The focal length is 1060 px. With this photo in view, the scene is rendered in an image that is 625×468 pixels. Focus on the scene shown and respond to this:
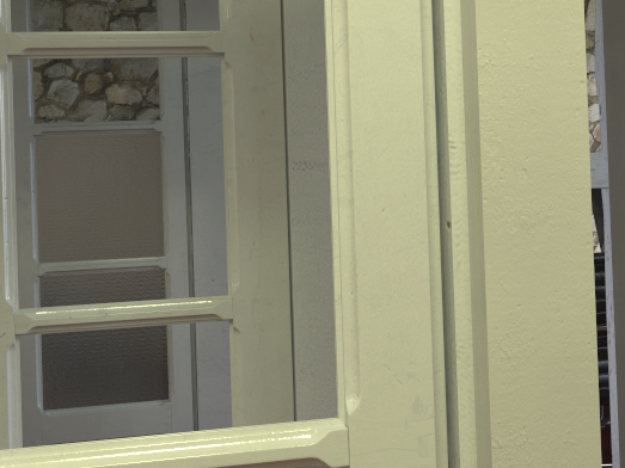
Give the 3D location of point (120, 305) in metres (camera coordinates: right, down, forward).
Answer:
(-0.31, 0.11, 1.74)

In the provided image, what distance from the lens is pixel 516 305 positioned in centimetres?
90

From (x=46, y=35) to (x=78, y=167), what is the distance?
1.53 meters

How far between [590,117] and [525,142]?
5.88 meters

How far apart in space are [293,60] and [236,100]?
0.12 meters

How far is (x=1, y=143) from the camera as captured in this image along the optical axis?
1682 mm

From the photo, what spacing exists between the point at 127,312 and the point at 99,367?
1.57m

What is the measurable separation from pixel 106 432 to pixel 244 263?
166 cm

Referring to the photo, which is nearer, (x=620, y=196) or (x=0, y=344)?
(x=0, y=344)

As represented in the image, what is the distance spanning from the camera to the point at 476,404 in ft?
3.07

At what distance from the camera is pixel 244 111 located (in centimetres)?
174

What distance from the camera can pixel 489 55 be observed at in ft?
2.89

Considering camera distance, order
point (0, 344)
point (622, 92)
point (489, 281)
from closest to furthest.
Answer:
point (489, 281) < point (0, 344) < point (622, 92)

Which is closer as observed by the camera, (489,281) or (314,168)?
(489,281)

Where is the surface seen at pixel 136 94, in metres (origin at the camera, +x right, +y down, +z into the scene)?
(-0.53, -0.42, 3.20)

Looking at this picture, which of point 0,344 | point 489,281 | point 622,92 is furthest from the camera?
point 622,92

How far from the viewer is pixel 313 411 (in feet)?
5.86

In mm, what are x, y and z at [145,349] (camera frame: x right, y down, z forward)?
(-498, 341, 3265)

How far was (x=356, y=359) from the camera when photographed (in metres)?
0.92

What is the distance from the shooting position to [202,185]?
3.25m

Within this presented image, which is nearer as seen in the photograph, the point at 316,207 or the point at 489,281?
the point at 489,281

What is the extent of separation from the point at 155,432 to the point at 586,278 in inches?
99.5

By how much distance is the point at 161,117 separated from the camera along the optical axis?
3.21 meters
